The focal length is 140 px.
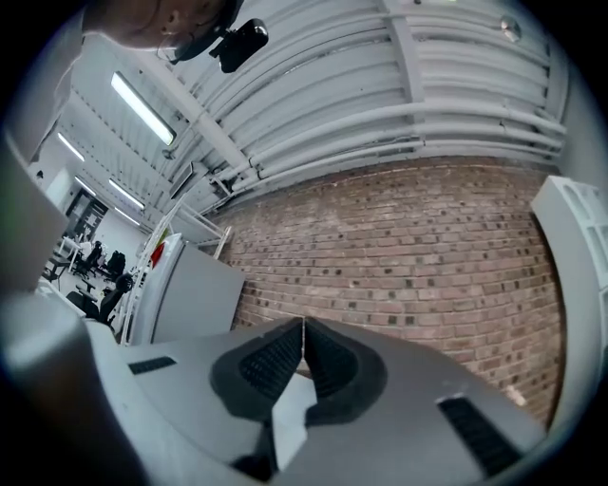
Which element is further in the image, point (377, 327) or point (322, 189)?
point (322, 189)

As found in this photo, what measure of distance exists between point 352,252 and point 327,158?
895 mm

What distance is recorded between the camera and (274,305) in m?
0.865

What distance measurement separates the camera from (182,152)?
151.1 centimetres

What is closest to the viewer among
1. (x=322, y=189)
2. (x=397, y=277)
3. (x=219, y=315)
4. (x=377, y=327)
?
(x=377, y=327)

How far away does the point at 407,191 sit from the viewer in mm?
846

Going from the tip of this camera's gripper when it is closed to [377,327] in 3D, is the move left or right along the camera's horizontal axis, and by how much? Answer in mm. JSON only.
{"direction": "right", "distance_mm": 341}

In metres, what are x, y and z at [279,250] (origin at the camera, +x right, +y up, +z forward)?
(-0.193, -0.047, 1.075)

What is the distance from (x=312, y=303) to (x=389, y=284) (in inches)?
16.54

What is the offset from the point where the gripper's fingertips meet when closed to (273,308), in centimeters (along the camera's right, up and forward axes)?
(-19.7, -36.1, 74.8)

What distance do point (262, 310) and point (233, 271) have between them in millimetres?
327

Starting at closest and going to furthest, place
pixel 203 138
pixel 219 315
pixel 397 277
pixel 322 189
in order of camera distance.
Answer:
pixel 397 277 → pixel 219 315 → pixel 322 189 → pixel 203 138

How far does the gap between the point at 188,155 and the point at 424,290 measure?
2.936 m

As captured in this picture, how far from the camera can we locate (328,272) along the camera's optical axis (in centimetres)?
81.7

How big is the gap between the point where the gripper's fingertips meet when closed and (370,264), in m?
0.723

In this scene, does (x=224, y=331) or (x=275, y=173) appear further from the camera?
(x=275, y=173)

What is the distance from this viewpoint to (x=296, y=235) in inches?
42.11

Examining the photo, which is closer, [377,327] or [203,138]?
[377,327]

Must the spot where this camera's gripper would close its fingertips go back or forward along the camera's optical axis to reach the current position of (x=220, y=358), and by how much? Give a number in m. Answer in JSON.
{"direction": "back", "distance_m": 0.062}

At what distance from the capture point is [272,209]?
1.397 meters

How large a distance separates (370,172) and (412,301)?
1030mm

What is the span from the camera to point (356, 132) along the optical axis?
3.591 feet

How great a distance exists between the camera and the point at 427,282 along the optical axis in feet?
1.817

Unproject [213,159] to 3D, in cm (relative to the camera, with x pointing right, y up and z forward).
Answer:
(-131.3, 120.2, 167.3)

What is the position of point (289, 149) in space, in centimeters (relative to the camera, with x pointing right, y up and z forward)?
(-15.9, 94.7, 128.1)

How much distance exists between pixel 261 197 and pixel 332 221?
3.393 feet

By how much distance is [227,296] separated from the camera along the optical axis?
846 millimetres
